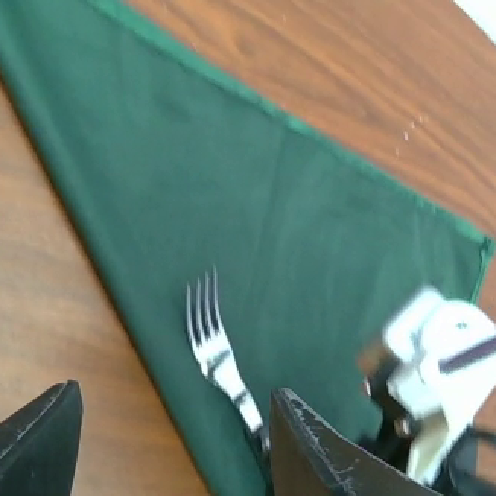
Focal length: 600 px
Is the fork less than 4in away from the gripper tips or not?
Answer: No.
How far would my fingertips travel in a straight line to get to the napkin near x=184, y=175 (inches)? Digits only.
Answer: 8.0
